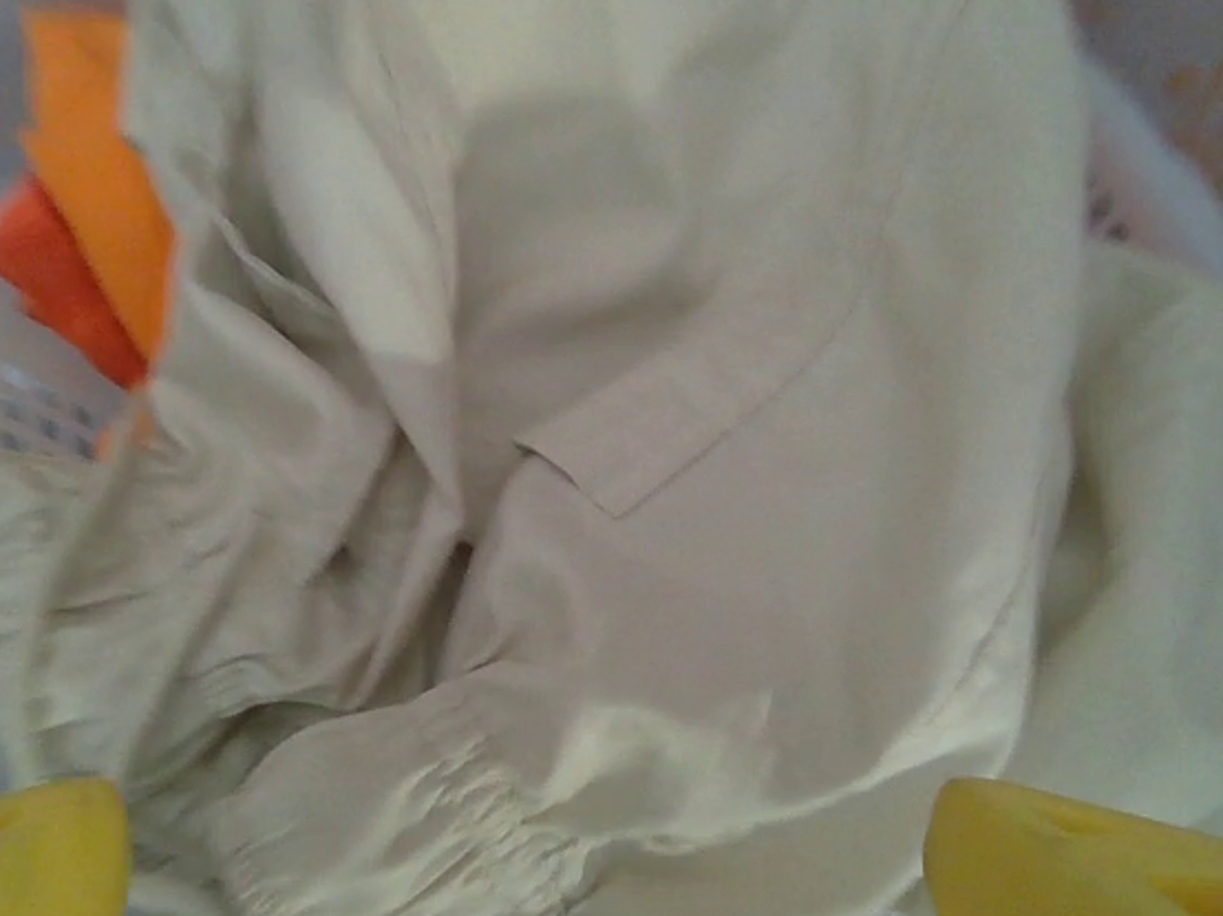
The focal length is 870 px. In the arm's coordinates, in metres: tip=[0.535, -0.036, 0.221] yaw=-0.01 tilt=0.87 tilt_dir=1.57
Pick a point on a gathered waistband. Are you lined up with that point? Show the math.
Gathered waistband: at (407, 857)
Where the gripper would land if lowered straight down: (530, 841)
Gap right in the image: about -0.019 m
Gap up in the image: about -0.002 m
Image right, in the arm's axes = (cos(yaw), sin(yaw)) = (cos(-0.01), sin(-0.01)) = (1.000, -0.010)
Image up, in the arm's axes = (-sin(yaw), cos(yaw)) = (0.010, 1.000)
Move = gap right * image right + gap up * image up = -0.019 * (1.000, -0.010) + (-0.002) * (0.010, 1.000) = (-0.019, -0.002) m
New position = tip + move = (0.535, -0.036) + (-0.019, -0.002) = (0.516, -0.038) m
Distance to move = sqrt((-0.019)^2 + (-0.002)^2) = 0.019 m
Lined up (within 0.02 m)? 0.019 < 0.02, so yes
